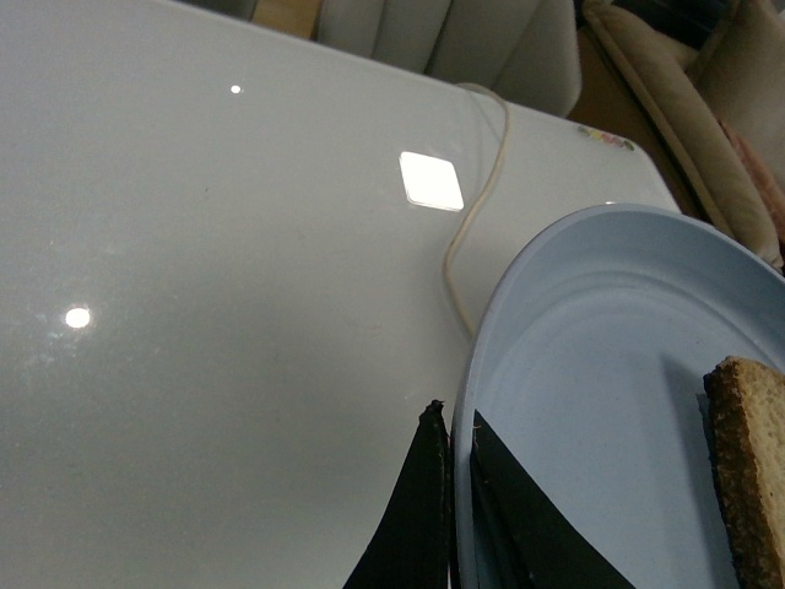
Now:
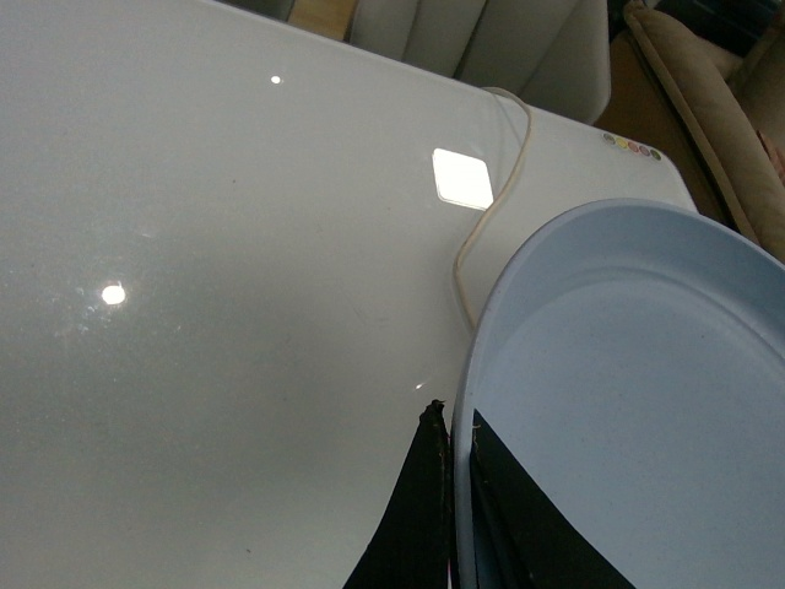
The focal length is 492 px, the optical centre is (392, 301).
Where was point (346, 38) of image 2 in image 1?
[313, 37]
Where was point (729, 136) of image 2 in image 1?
[693, 125]
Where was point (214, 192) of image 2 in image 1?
[185, 201]
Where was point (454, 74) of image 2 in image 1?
[425, 70]
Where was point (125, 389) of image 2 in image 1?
[100, 423]
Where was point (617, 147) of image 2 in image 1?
[592, 140]
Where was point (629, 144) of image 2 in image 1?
[603, 135]
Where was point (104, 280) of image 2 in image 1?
[69, 304]
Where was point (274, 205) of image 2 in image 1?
[250, 213]
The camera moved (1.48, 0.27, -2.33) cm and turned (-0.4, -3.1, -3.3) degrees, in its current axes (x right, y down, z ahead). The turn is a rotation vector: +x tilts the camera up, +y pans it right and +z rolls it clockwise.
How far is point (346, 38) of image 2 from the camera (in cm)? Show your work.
In image 1: (313, 37)
Lens distortion: small
Without the rotation = (313, 37) rotated by (0.4, 3.1, 3.3) degrees = (355, 31)
Disparity in x = 355 - 346 = 9 px, too small to triangulate
Depth by eye ≈ 69.1 cm
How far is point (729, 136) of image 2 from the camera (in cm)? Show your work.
In image 1: (693, 125)
Lens distortion: small
Without the rotation = (693, 125) rotated by (0.4, 3.1, 3.3) degrees = (742, 134)
Disparity in x = 742 - 729 = 13 px
Pixels from centre = 742 - 392 = 350 px
Depth = (focal length × move right - pixels from centre × move ahead) / disparity = (492 × 1.48 - 350 × (-2.33)) / 13 = (728.16 - (-815.5)) / 13 = 1543.66 / 13 = 118.7 cm
